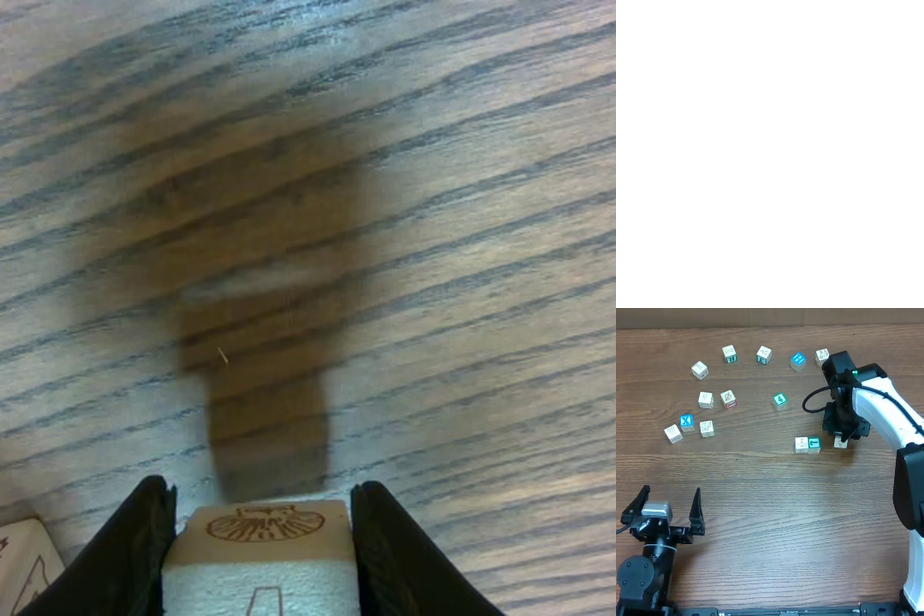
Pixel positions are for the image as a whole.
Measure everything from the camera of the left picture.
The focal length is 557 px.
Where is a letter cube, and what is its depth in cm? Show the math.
Position in the image: (255, 551)
Edge pixels: (168, 556), (355, 556)
Size in the image = 355 − 168 = 187 px
Real size ≈ 2.7 cm
Distance = focal length × real size / size in the image = 557 × 2.7 / 187 = 8.0 cm
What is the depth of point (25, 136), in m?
0.10
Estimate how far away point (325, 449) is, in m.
0.12
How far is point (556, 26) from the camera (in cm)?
9.8
